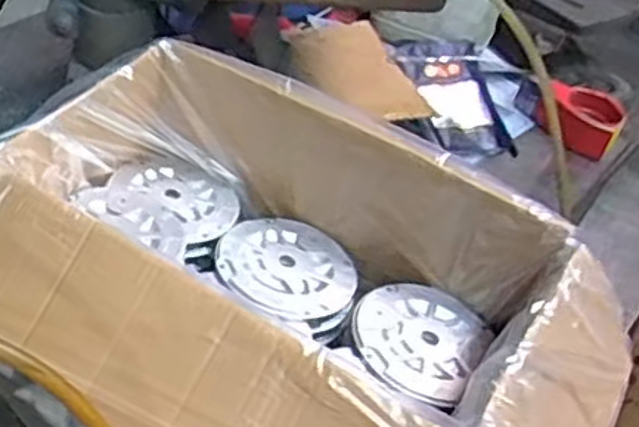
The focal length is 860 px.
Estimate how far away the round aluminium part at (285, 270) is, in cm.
82.9
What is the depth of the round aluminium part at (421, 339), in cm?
77.6
